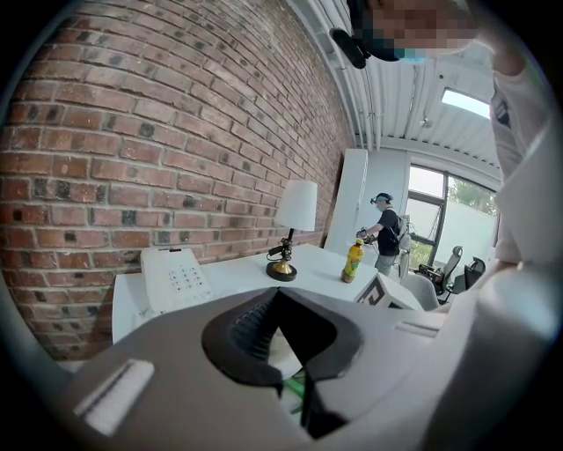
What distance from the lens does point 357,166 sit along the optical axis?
140.4 cm

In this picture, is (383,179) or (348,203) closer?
(348,203)

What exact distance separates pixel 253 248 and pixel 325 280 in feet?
1.25

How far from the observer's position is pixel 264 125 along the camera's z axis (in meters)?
0.52

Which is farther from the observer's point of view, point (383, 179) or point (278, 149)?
point (383, 179)

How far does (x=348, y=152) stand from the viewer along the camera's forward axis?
1.46 metres

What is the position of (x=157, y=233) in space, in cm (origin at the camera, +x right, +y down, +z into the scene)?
(-36.0, 3.1, 31.0)

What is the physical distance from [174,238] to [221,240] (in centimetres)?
18.0

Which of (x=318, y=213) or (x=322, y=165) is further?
(x=318, y=213)

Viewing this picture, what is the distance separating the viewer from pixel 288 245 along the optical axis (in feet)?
1.71

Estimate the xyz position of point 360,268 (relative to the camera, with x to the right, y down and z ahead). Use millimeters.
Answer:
(545, 303, 793)

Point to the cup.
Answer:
(281, 357)

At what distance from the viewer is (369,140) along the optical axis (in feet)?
6.34

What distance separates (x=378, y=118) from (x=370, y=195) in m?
1.49

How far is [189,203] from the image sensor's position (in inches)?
14.73

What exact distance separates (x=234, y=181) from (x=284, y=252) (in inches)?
13.46

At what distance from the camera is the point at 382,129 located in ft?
6.41

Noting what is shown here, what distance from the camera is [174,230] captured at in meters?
0.35
